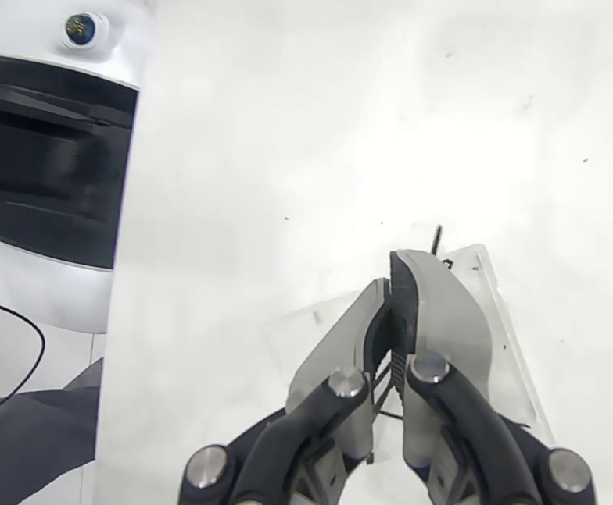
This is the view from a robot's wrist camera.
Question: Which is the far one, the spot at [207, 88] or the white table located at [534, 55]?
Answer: the spot at [207, 88]

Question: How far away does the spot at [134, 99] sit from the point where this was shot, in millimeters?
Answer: approximately 671 mm

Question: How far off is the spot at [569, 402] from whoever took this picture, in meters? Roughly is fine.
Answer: approximately 0.14 m

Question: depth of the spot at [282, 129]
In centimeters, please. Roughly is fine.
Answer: approximately 19 cm

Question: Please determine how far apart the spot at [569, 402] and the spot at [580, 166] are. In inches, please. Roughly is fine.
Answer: approximately 4 in

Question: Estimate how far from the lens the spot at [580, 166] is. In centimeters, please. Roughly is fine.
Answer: approximately 14 cm

